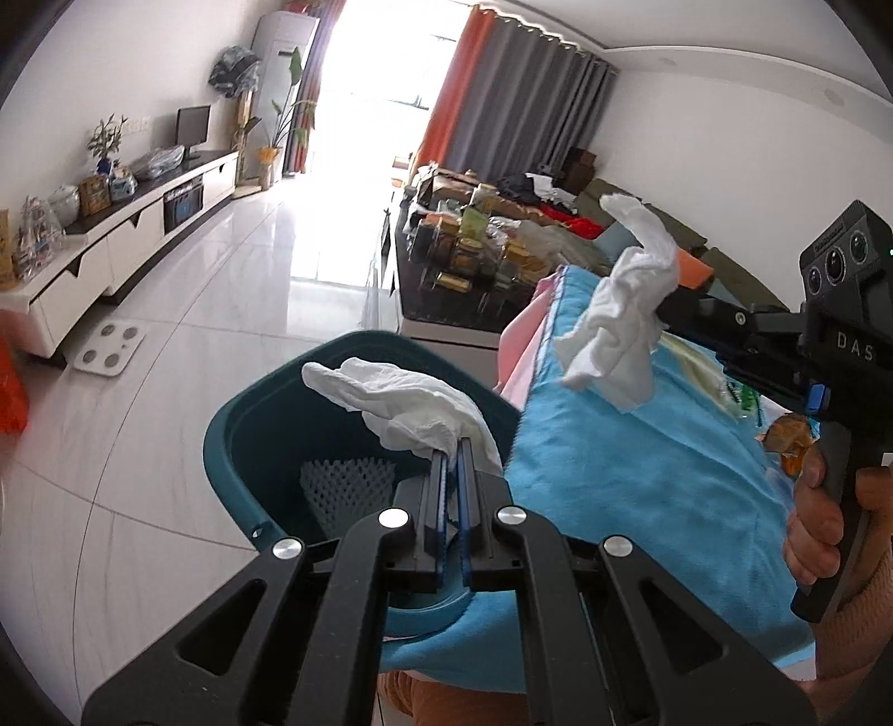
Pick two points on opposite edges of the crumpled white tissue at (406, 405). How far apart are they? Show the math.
Physical span ≈ 3.1 cm
Opposite edges: (393, 450), (417, 372)
Apparent span = √((417 − 393)² + (450 − 372)²) = 82 px
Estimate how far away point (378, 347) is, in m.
0.281
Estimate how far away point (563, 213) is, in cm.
243.3
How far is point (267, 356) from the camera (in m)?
1.105
